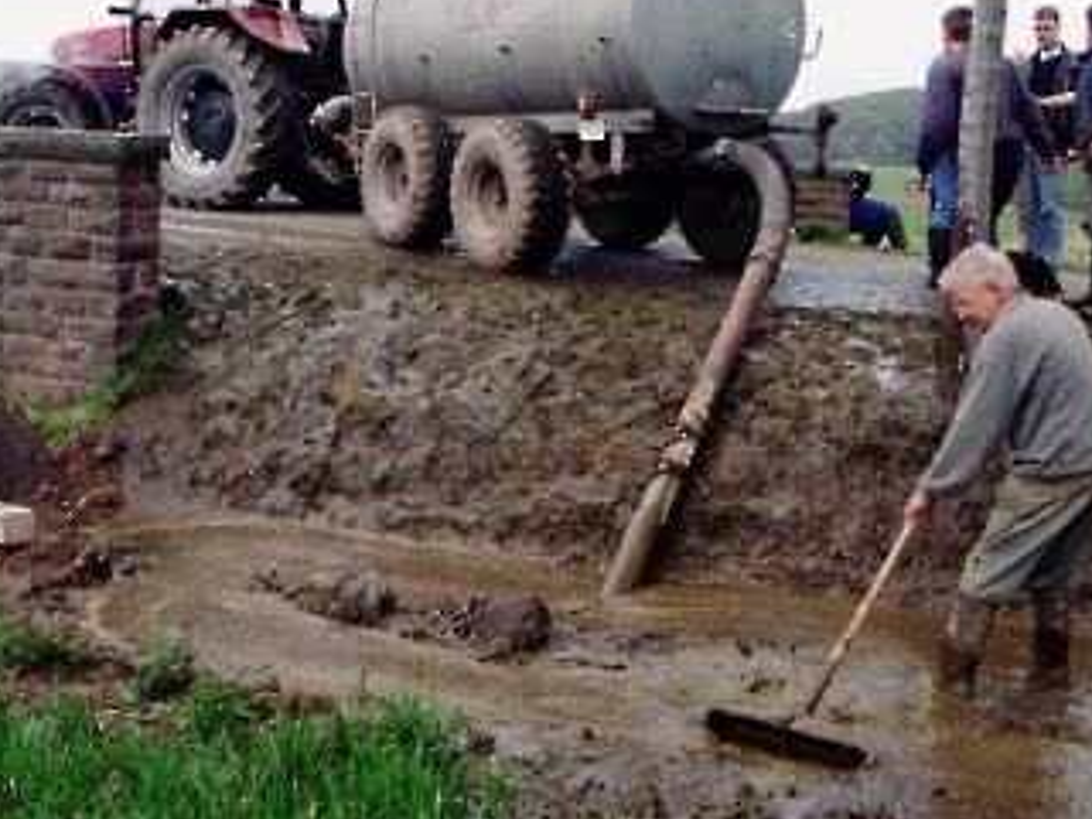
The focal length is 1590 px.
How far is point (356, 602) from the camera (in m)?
7.066
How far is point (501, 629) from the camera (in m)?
6.711
